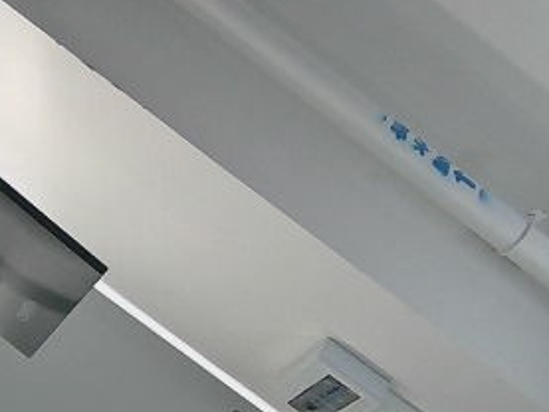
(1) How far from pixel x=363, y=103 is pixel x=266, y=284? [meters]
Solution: I'd say 0.57 meters.
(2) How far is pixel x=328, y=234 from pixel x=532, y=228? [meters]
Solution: About 0.60 meters.
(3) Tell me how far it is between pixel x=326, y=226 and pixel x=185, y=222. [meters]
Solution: 0.41 meters
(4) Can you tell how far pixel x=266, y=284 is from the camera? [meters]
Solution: I'd say 2.66 meters.
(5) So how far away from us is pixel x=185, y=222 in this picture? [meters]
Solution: Close to 2.63 meters.
